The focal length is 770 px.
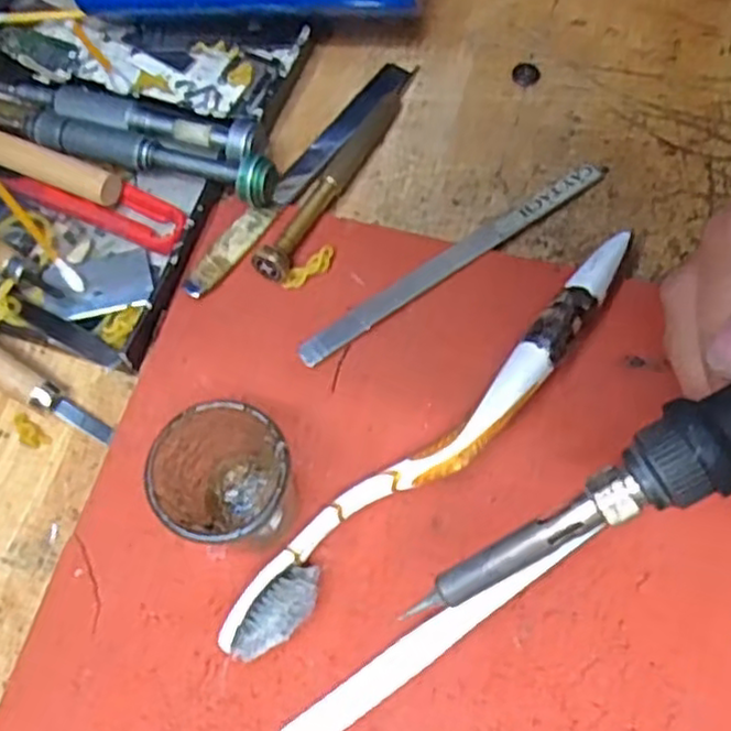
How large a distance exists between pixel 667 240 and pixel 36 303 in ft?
0.724

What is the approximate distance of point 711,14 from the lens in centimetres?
30.6

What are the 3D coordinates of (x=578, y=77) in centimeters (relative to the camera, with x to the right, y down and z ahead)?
(8.3, -11.2, 30.1)

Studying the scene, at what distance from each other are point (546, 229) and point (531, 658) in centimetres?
14.5

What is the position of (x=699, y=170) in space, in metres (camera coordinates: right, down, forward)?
(0.123, -0.072, 0.284)

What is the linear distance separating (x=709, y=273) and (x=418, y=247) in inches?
4.55

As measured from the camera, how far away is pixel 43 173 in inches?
10.88

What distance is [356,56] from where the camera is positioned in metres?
0.313

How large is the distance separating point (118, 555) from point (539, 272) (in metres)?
0.166

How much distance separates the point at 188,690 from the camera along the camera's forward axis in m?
0.222

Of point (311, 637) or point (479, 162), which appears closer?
point (311, 637)

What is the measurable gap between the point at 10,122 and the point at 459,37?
177 millimetres

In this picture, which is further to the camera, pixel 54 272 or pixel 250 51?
pixel 250 51

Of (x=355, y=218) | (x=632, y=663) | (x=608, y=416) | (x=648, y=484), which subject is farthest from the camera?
(x=355, y=218)

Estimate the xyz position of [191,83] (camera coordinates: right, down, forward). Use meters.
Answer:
(-0.069, -0.112, 0.306)

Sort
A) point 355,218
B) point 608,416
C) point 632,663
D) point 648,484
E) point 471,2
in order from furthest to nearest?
point 471,2 > point 355,218 > point 608,416 > point 632,663 > point 648,484

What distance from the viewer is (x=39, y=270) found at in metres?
0.267

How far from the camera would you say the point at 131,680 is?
22.3 centimetres

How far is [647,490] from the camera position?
0.171 meters

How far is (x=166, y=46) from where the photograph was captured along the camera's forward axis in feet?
1.017

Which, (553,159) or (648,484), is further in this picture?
(553,159)

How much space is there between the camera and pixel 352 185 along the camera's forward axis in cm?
28.9
